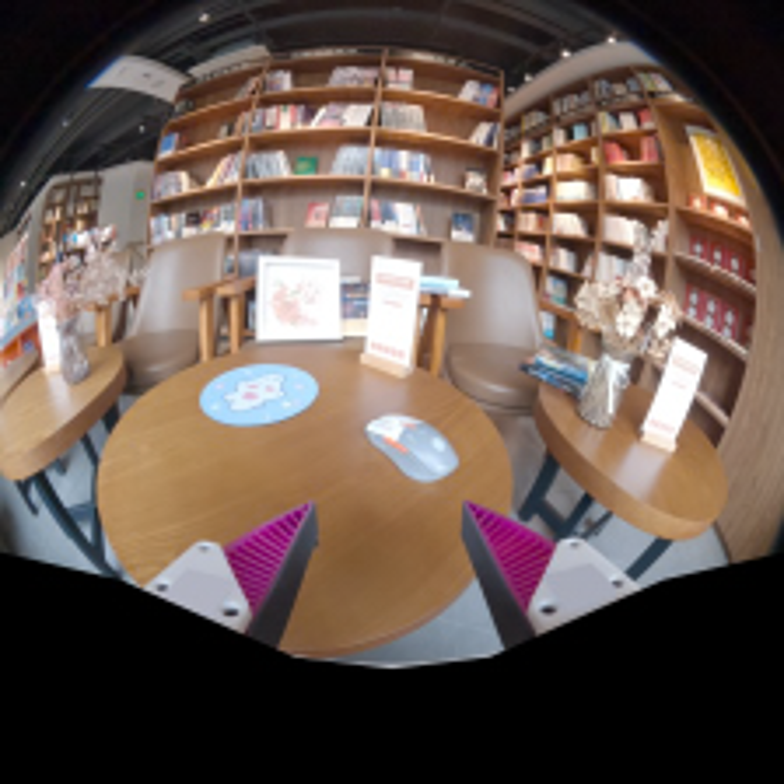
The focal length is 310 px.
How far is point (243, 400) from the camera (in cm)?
44.1
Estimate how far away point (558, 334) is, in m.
2.794
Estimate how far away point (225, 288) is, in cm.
79.3
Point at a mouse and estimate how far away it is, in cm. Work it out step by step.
Pixel: (421, 453)
Endpoints: (397, 462), (431, 427)
Apparent span = sqrt((431 - 397)^2 + (462 - 427)^2) = 49 px
Real span ≈ 5.9 cm
Depth = focal length * real span / apparent span = 310 * 5.9 / 49 = 37.3 cm
